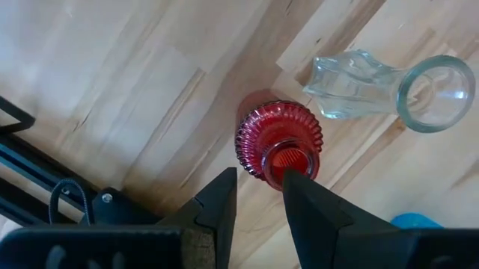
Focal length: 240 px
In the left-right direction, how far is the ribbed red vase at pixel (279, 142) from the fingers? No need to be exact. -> It's 10 mm right.
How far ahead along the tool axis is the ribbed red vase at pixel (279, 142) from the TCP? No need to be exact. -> 21 mm.
